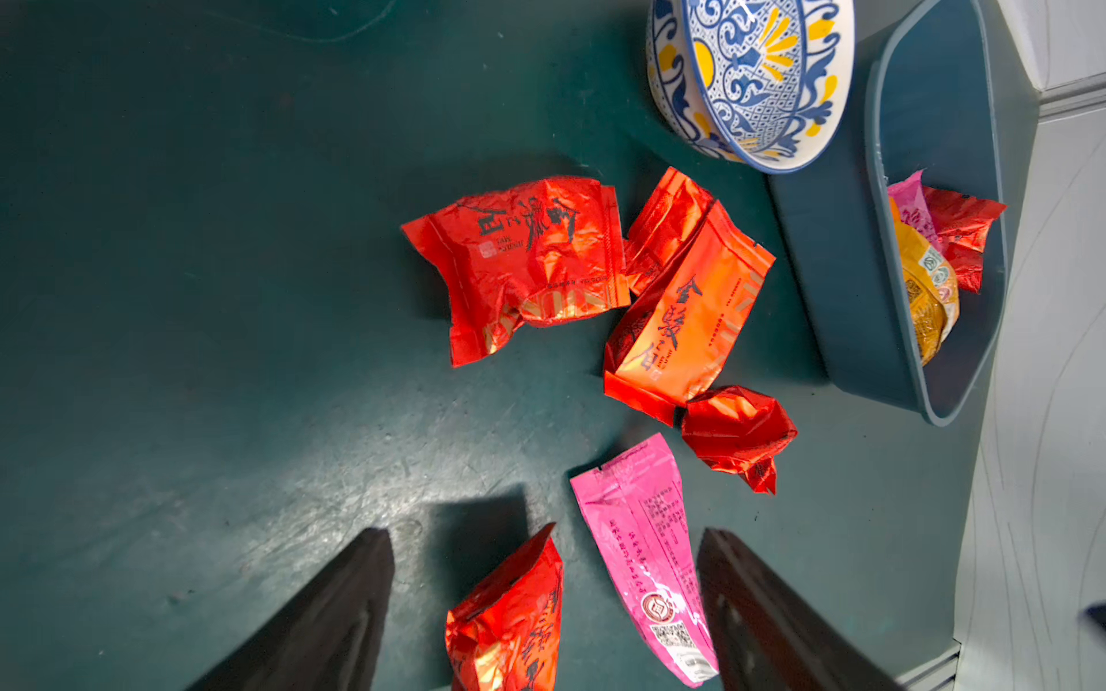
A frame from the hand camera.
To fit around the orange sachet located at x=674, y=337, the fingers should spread 5.4 centimetres.
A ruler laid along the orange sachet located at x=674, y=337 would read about 9.9 centimetres.
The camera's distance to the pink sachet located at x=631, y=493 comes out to 19.5 centimetres.
